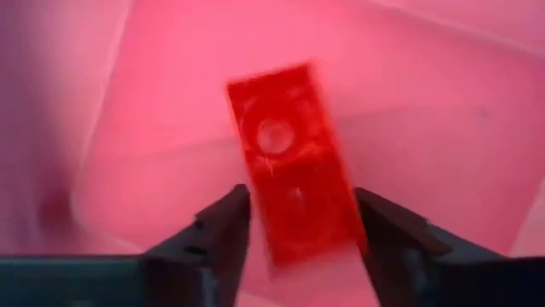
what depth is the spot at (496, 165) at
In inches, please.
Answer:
5.2 in
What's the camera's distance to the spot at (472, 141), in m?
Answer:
0.132 m
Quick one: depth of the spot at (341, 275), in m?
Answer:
0.143 m
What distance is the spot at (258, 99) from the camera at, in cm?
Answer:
9.4 cm
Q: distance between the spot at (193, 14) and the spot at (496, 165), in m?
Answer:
0.166 m
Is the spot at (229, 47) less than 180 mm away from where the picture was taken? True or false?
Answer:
True
